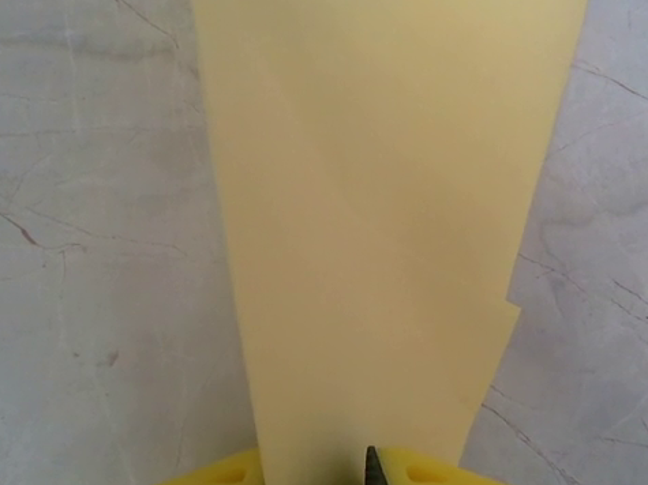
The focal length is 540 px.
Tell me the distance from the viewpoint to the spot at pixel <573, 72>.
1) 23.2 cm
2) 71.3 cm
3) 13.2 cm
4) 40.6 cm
3
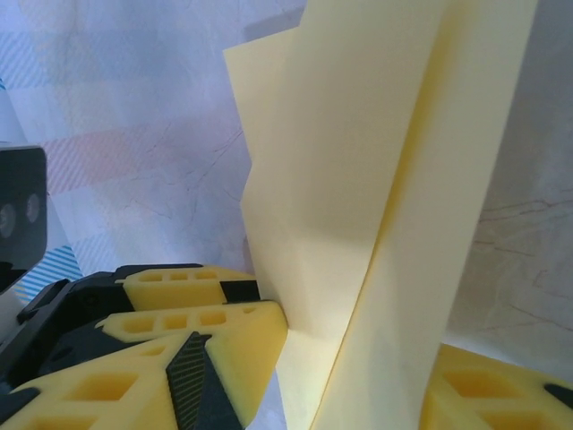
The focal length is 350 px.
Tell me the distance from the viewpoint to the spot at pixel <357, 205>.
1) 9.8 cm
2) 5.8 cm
1
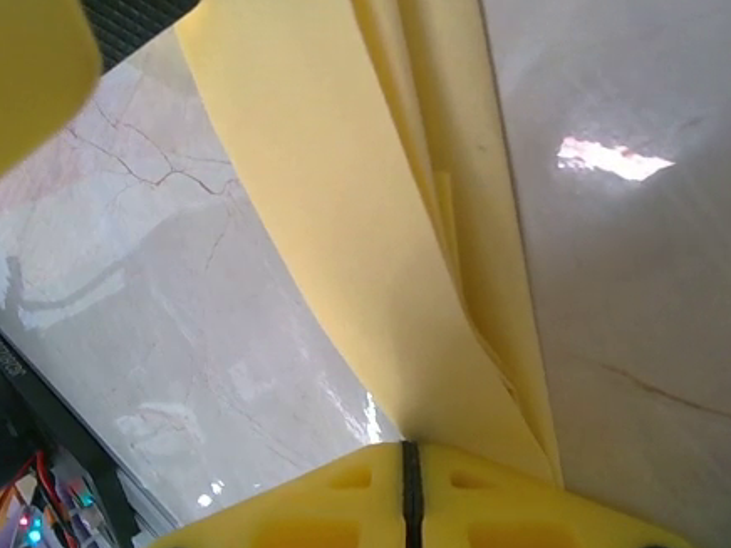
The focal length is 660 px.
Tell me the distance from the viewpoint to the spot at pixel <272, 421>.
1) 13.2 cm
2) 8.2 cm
1
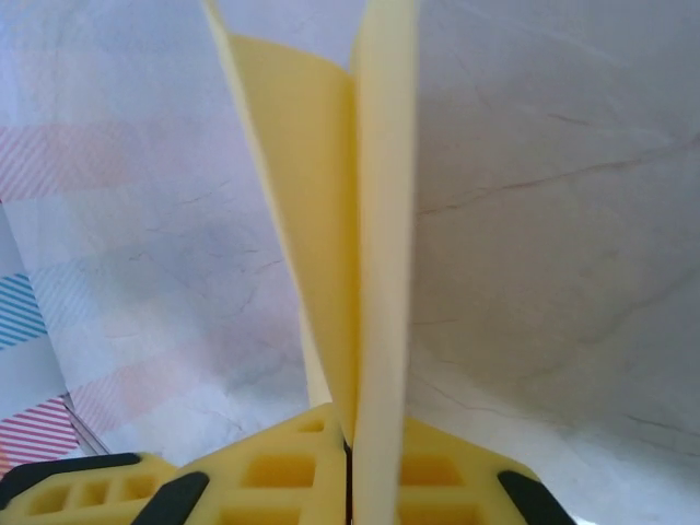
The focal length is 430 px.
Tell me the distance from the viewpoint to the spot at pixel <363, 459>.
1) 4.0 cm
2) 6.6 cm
2
